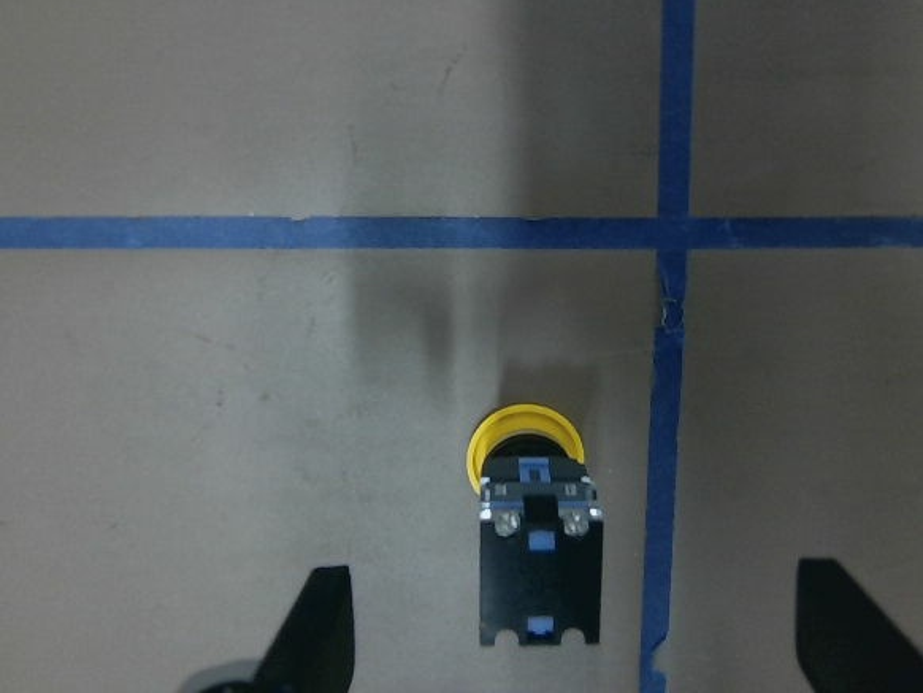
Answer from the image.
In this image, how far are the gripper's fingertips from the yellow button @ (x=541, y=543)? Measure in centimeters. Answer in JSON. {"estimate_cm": 1.1}
